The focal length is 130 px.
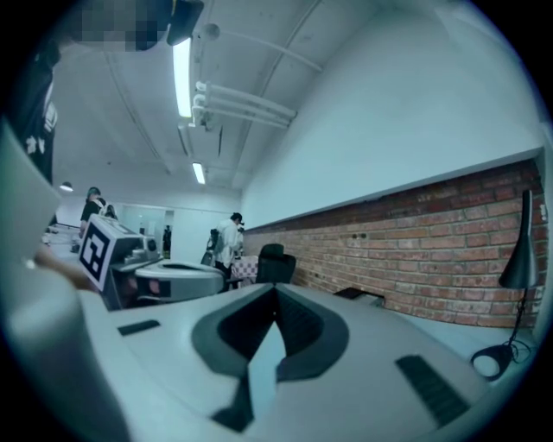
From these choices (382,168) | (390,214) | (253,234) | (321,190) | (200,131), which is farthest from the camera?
(253,234)

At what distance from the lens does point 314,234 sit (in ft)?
3.88

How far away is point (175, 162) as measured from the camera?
3.11 meters

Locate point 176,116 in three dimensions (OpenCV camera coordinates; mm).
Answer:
(-1877, -1936, 1663)

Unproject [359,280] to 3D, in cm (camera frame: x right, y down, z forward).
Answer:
(54.4, 40.7, 71.4)

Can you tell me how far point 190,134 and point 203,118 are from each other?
37.2 cm

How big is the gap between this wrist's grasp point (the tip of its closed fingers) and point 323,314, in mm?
57

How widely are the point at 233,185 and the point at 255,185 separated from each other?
73.76 inches

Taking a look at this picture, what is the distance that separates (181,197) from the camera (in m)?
3.91

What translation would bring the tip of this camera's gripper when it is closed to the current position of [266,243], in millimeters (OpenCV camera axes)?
(-181, 388, 2235)

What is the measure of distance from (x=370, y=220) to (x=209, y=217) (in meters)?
4.59

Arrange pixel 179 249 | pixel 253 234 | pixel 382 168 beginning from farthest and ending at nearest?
1. pixel 179 249
2. pixel 253 234
3. pixel 382 168

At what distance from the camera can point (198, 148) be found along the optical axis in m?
2.01

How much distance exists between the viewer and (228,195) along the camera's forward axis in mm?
4579

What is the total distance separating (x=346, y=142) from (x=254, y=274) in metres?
2.20

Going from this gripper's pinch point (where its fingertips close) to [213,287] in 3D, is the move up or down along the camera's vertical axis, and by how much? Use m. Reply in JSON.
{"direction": "down", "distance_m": 0.026}

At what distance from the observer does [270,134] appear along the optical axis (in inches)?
84.76

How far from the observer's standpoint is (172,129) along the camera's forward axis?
195.9 centimetres

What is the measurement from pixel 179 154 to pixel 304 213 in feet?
12.10

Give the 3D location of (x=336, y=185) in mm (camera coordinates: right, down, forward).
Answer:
(407, -232, 820)

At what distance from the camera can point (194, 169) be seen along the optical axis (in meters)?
2.80

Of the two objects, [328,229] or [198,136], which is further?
[198,136]

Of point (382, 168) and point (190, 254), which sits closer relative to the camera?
point (382, 168)

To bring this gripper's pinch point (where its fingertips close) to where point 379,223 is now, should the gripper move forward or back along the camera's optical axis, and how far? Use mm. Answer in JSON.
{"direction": "forward", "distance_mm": 541}

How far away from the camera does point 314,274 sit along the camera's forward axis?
3.657ft

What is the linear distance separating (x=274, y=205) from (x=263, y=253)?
69.9 cm

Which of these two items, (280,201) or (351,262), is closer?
(351,262)
